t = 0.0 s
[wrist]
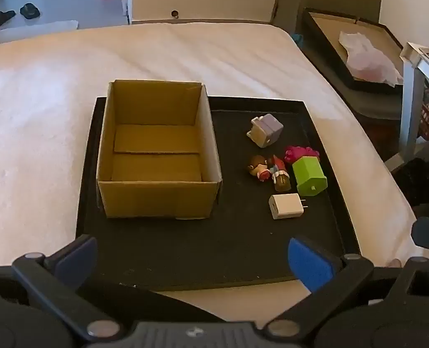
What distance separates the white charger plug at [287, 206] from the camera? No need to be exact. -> Around 47 cm.
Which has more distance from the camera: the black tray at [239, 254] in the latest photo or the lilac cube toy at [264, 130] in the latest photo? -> The lilac cube toy.
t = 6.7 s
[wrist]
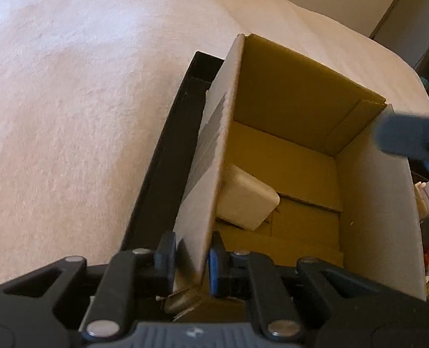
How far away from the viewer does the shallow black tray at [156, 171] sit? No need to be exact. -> Around 25 cm.
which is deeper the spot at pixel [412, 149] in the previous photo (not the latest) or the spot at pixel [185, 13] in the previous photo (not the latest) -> The spot at pixel [185, 13] in the previous photo (not the latest).
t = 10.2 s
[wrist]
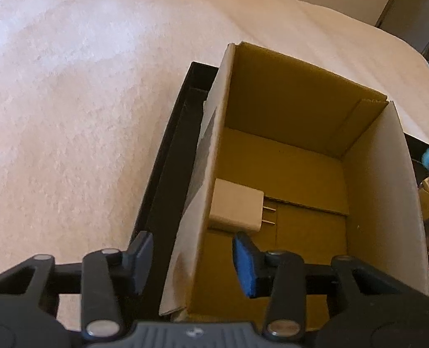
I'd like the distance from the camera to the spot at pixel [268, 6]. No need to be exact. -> Around 53 cm.
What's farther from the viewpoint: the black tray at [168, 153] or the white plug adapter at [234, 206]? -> The black tray.
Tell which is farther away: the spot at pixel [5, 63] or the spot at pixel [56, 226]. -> The spot at pixel [5, 63].
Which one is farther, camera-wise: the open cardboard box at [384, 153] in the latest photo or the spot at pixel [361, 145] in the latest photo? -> The spot at pixel [361, 145] in the latest photo.
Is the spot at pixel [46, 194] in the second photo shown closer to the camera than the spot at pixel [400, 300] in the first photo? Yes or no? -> No.
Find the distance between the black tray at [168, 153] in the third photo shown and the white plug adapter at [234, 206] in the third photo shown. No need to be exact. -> Around 8 cm.
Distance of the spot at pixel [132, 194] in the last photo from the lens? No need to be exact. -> Around 25 cm.
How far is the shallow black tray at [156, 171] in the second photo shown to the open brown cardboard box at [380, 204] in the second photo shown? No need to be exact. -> Around 19 cm.
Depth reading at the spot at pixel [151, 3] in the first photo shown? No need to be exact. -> Around 161 cm.
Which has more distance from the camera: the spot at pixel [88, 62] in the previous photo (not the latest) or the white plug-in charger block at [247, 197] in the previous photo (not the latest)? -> The spot at pixel [88, 62] in the previous photo (not the latest).
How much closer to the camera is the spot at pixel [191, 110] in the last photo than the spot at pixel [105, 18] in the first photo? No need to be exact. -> 152 cm.
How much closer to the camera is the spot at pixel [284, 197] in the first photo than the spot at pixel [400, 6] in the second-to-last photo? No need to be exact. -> 82 cm.
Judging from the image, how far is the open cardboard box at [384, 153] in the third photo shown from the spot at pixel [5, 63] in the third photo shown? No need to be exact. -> Around 43 cm.
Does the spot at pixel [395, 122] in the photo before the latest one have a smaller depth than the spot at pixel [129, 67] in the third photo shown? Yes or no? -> Yes.
